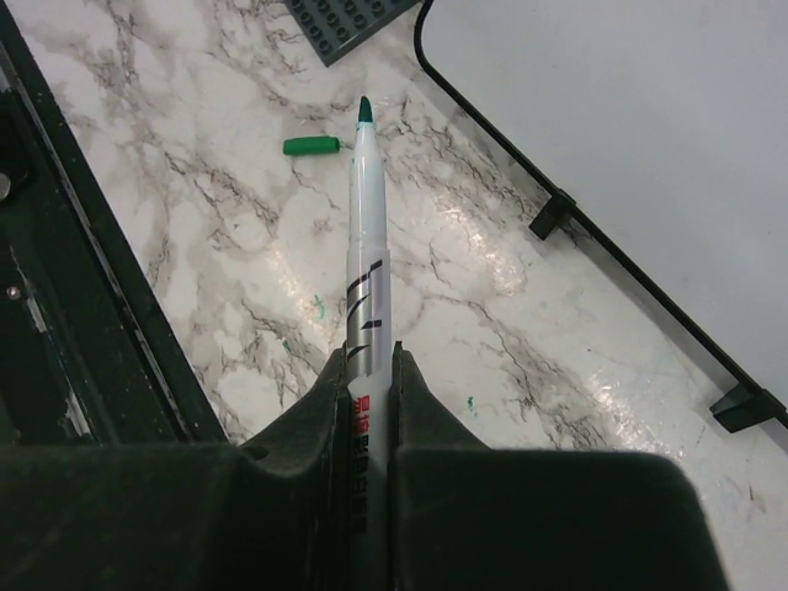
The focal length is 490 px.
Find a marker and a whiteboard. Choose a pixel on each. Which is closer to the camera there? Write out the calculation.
Marker: at (367, 347), depth ≈ 10.5 cm
Whiteboard: at (644, 105), depth ≈ 23.8 cm
Compare the depths: 10.5 < 23.8
Closer to the camera: marker
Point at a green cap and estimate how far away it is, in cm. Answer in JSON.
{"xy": [324, 144], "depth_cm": 35.3}
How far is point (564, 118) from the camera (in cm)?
26.6
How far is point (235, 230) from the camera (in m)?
0.37
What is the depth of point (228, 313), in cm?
36.0
